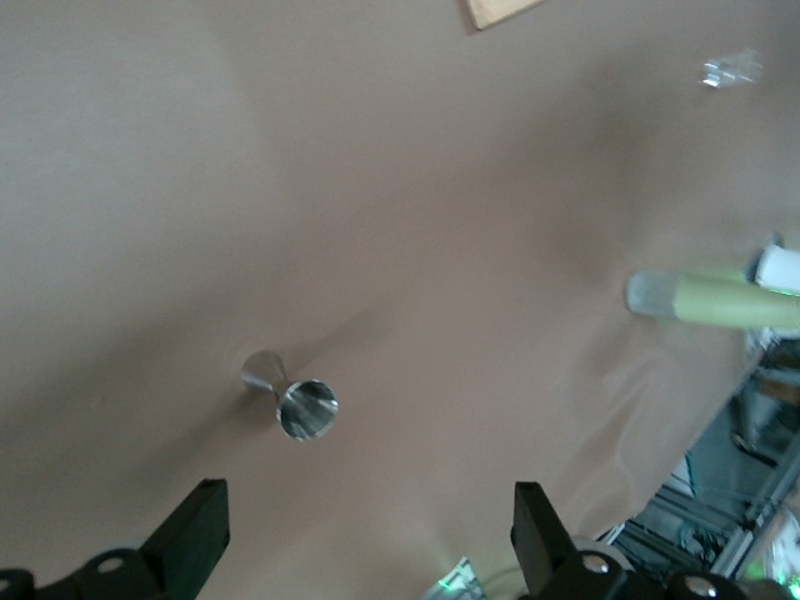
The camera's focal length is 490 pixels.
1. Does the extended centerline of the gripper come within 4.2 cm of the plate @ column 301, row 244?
I don't see any plate in this image.
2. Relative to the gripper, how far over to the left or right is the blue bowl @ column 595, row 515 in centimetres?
This image doesn't seem to have a blue bowl in it.
